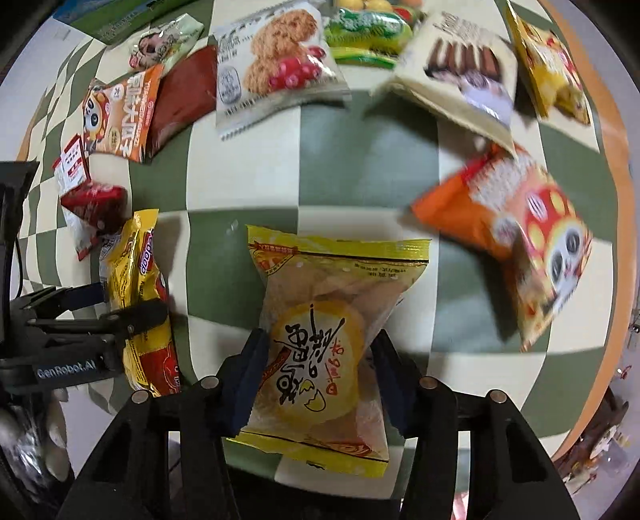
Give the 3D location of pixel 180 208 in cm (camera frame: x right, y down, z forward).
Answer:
(-9.6, -4.3, 14.4)

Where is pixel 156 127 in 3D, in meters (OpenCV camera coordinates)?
(-0.122, -0.106, 0.128)

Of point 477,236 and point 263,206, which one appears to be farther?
point 263,206

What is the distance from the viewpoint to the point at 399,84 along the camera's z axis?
0.086 metres

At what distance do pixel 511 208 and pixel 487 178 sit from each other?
17mm

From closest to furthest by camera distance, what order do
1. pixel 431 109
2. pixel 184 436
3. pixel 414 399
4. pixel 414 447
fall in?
1. pixel 184 436
2. pixel 414 399
3. pixel 431 109
4. pixel 414 447

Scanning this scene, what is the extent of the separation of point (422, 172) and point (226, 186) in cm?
11.3

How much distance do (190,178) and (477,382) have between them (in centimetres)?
21.9

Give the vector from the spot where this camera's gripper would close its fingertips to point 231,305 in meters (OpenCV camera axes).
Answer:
(-0.056, -0.016, 0.014)

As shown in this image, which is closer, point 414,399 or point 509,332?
point 414,399

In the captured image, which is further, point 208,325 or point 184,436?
point 208,325

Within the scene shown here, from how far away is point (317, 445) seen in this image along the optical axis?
107 millimetres

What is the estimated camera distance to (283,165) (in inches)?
4.99

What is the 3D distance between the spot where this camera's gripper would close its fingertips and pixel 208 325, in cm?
7.8

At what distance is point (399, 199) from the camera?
0.378 feet

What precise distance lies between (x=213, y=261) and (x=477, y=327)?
15.7cm

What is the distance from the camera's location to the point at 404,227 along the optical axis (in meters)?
0.115

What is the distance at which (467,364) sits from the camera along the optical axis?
110 millimetres

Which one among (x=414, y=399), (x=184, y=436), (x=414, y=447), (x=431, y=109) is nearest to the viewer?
(x=184, y=436)

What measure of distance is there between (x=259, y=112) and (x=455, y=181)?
4.34 inches

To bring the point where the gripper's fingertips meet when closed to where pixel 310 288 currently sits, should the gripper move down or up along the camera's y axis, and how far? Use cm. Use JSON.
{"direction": "up", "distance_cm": 2.9}

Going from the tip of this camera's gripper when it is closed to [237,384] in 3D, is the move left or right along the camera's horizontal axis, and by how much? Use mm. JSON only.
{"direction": "left", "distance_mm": 30}

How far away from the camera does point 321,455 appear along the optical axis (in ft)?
0.354

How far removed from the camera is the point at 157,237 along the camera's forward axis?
15.2 cm

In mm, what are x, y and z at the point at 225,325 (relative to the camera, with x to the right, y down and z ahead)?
(-61, 34, 145)

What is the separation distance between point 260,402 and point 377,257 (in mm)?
91

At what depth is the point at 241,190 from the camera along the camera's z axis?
0.135 meters
